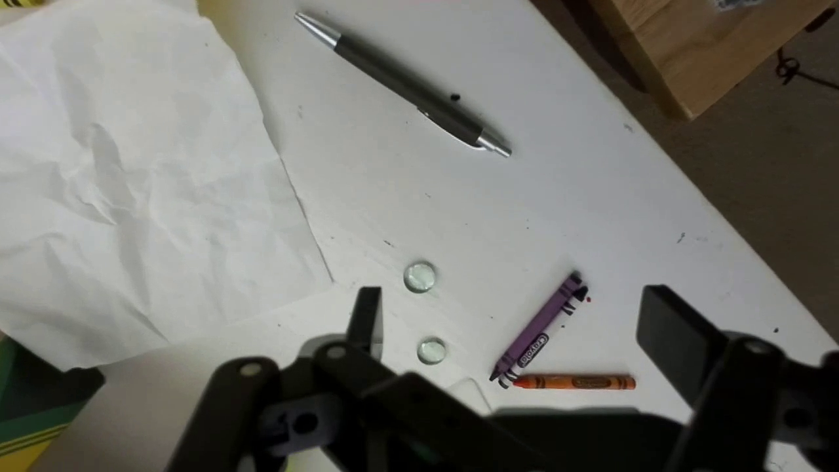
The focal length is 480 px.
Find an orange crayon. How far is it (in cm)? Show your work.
Position in the image: (576, 382)
Edges: (514, 381), (635, 382)
Size in the image = √((635 - 514)² + (382 - 381)²) = 121 px
Real size ≈ 8.8 cm
Distance = focal length × real size / size in the image = 480 × 8.8 / 121 = 34.9 cm
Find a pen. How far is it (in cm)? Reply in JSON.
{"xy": [413, 84], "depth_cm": 26.2}
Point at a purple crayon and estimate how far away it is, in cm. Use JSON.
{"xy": [537, 324], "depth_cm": 31.8}
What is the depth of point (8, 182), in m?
0.258
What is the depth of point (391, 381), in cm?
9.8
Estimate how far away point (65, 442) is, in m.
0.315
